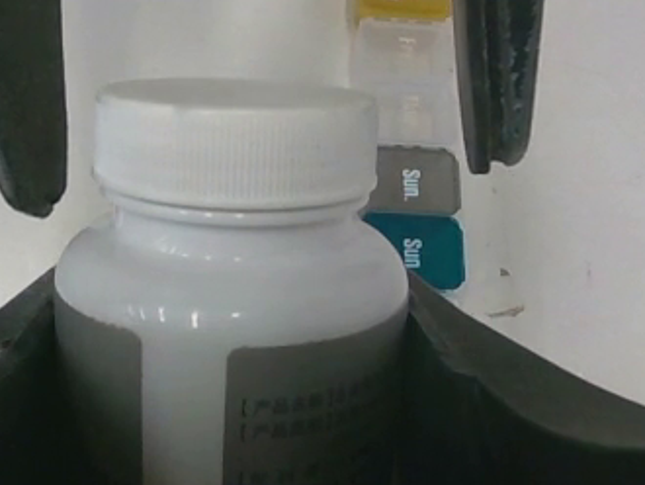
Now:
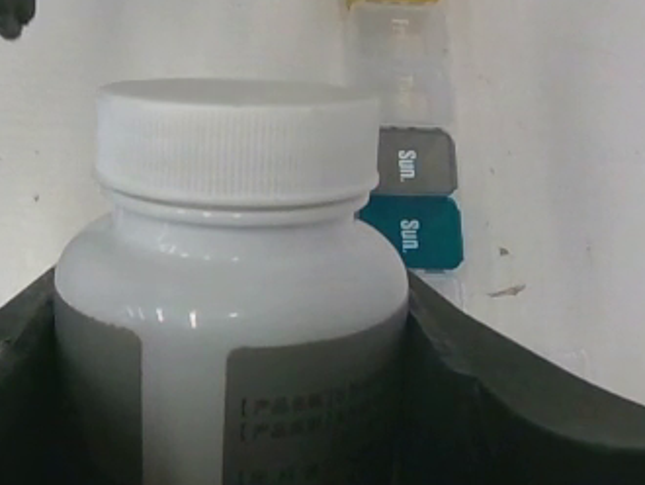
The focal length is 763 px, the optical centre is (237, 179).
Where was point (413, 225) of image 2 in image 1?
[416, 244]
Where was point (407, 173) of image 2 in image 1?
[411, 192]
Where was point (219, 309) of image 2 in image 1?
moved
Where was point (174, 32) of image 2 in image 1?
[182, 43]
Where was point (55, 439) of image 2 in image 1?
on the gripper
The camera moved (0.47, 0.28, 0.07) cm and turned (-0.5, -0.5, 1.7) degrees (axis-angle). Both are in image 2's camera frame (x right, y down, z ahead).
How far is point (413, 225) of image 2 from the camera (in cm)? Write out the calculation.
Match in image 1: (416, 244)
Lens distortion: small
With the camera's turn undone = (416, 244) rotated by (0.5, 0.5, -1.7) degrees = (425, 232)
Parallax in x = 425 - 413 = 12 px
Pixels from centre = 425 - 237 = 188 px
Depth = (focal length * move right - pixels from centre * move ahead) / parallax = (763 * 0.47 - 188 * 0.07) / 12 = (358.61 - 13.16) / 12 = 345.45 / 12 = 28.8 cm
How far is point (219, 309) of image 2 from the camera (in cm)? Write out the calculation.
Match in image 1: it moved, so can't triangulate
Depth by eye: about 8.9 cm
